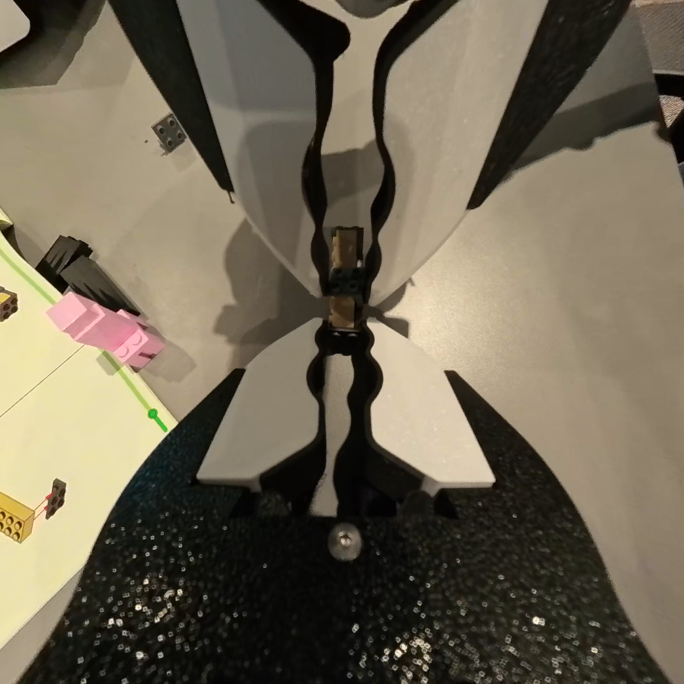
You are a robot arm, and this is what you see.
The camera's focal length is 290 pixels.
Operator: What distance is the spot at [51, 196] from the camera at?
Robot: approx. 18.4 cm
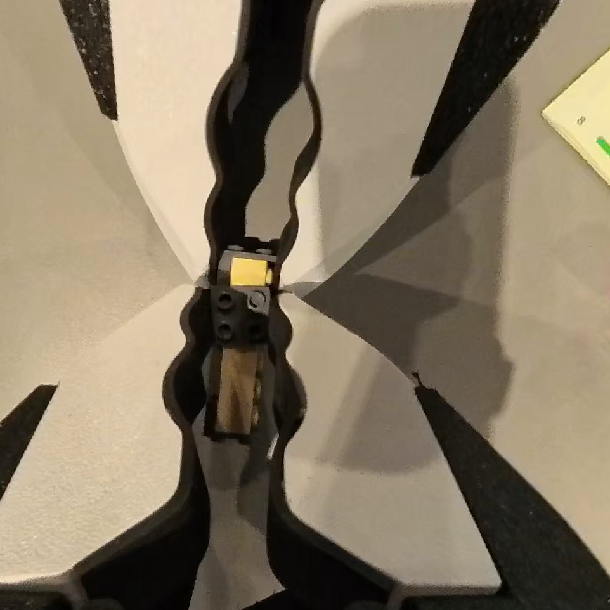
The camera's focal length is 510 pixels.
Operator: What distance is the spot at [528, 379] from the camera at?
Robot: approx. 16.5 cm
